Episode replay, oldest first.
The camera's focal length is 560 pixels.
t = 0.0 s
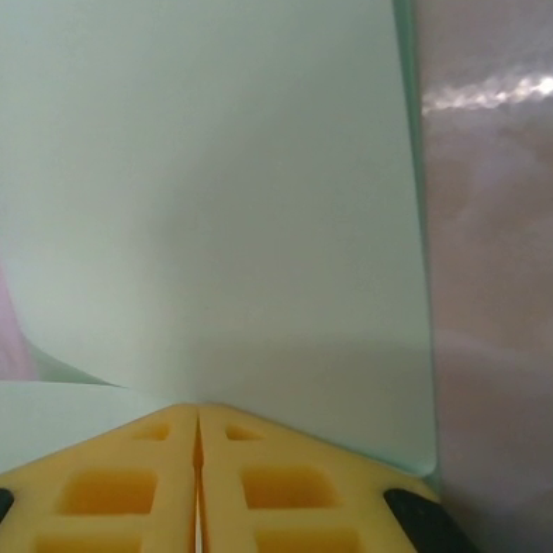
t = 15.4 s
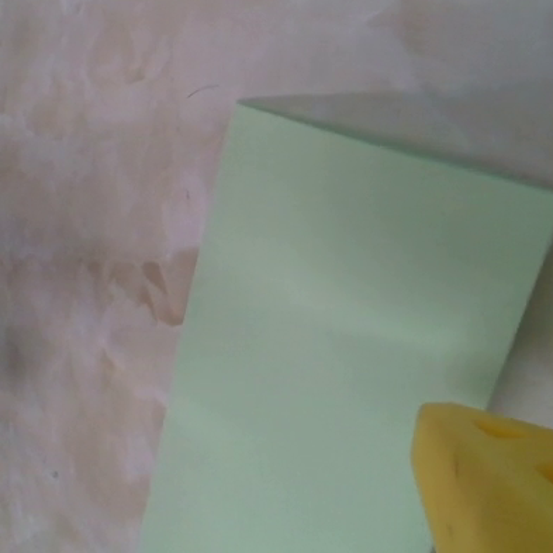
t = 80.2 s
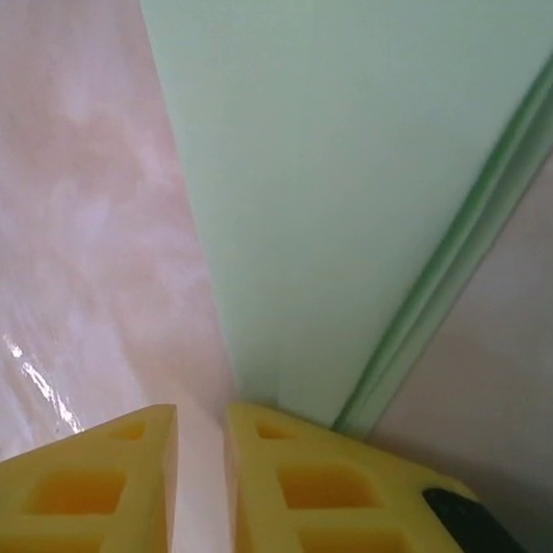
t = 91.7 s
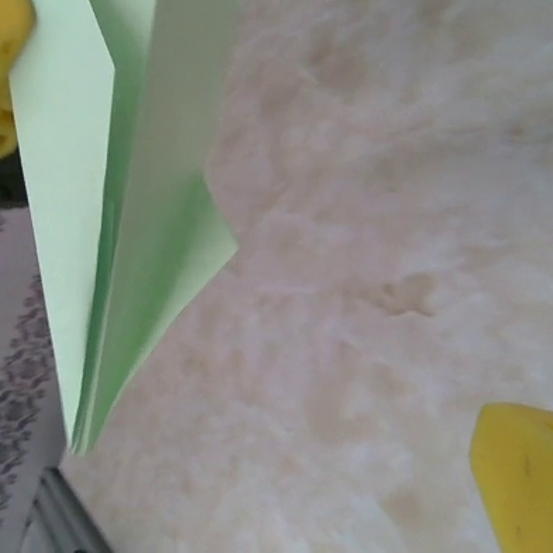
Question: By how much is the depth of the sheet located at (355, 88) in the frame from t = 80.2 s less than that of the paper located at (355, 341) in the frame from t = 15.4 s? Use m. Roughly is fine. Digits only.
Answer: 0.06

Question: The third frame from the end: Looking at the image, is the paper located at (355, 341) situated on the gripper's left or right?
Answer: right

